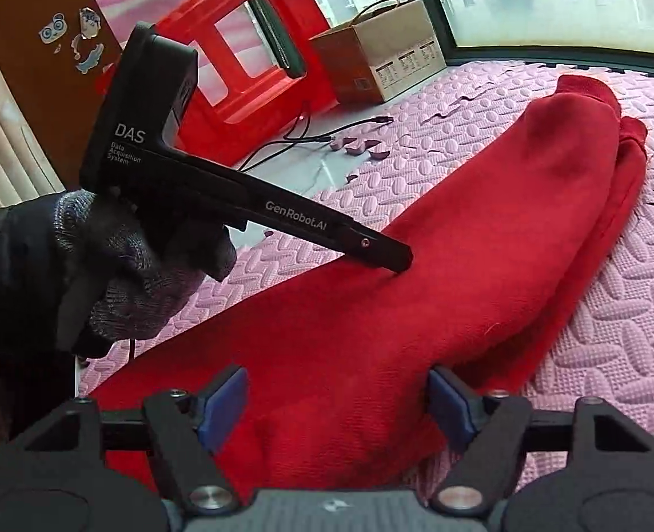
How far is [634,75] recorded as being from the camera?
383 millimetres

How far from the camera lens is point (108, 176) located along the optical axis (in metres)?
0.185

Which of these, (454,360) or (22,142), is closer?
(454,360)

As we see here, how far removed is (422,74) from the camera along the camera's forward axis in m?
0.688

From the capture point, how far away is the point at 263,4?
1101mm

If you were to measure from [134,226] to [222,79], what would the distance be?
91.0cm

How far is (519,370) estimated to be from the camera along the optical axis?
18.3 cm

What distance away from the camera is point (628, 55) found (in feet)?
1.388

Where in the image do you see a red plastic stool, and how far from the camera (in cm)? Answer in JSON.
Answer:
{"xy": [254, 28], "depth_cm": 114.8}

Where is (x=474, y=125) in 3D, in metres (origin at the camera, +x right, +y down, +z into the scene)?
(0.164, -0.157, 0.438)

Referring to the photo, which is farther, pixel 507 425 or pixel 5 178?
pixel 5 178

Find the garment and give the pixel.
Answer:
[478, 263]

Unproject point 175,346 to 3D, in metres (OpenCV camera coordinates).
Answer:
(-0.085, 0.045, 0.226)

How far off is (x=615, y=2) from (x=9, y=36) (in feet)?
4.128

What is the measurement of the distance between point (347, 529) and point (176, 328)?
0.340 metres

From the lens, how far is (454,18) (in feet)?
2.203

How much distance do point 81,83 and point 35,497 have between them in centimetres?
113.2

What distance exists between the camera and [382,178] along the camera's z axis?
16.74 inches

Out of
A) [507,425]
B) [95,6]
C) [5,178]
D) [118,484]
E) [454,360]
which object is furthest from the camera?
[95,6]
